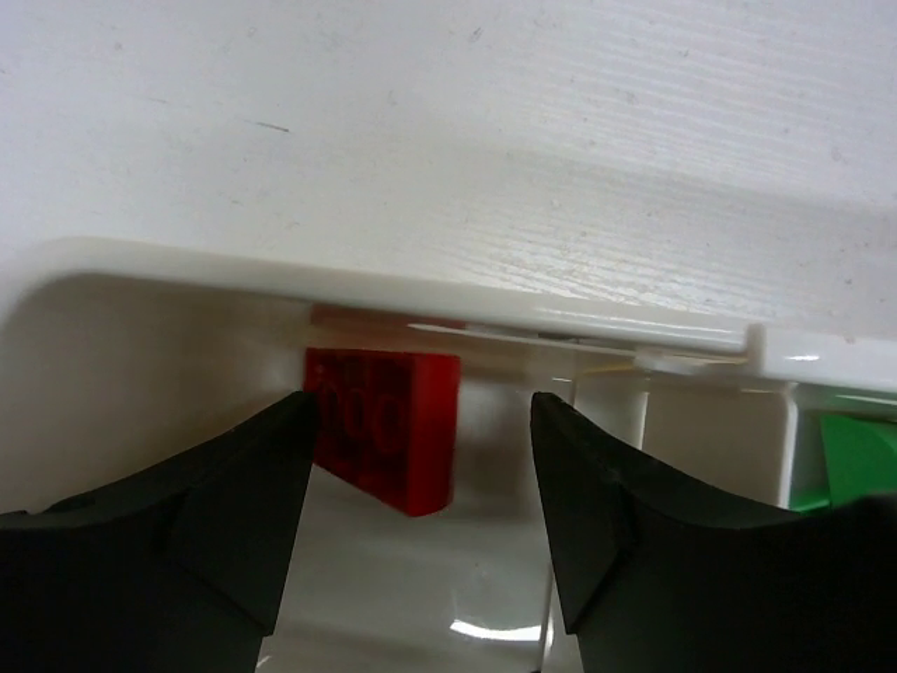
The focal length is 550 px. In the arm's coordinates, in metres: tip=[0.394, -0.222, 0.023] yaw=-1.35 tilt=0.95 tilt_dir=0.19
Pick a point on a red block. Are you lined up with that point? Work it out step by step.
Red block: at (386, 421)
Where the gripper would land if lowered vertically: (430, 404)
Gap right in the image ≈ -0.010 m
Gap up in the image ≈ -0.003 m
Image right, in the arm's axes = (cos(yaw), sin(yaw)) = (cos(-1.35), sin(-1.35)) = (0.219, -0.976)
Image up, in the arm's axes = (-sin(yaw), cos(yaw)) = (0.976, 0.219)
Move = gap right × image right + gap up × image up = -0.010 × (0.219, -0.976) + (-0.003) × (0.976, 0.219) = (-0.005, 0.009) m
Target = tip + move = (0.394, -0.222) + (-0.005, 0.009) = (0.389, -0.213) m
Distance to move = √((-0.005)² + 0.009²) = 0.010 m
Lined up (within 0.02 m)? 0.010 < 0.02, so yes
